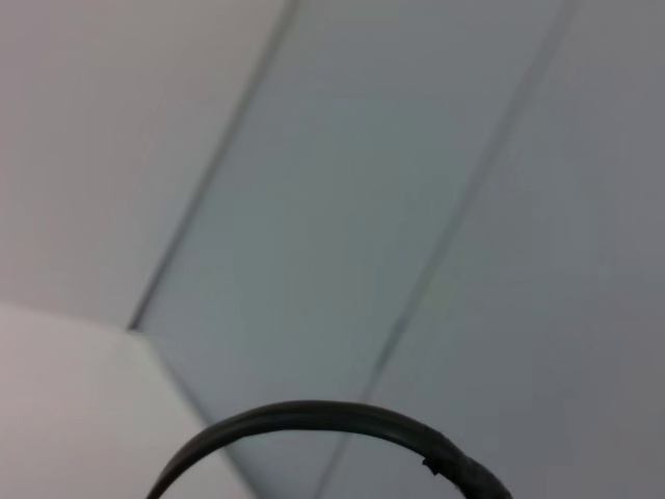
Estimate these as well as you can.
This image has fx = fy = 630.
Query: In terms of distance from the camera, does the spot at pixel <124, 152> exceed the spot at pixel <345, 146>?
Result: yes
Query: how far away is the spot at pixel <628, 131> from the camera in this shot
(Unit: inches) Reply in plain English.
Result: The spot at pixel <628, 131> sits about 16.2 in away.
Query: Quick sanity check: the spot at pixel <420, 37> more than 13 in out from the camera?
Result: yes
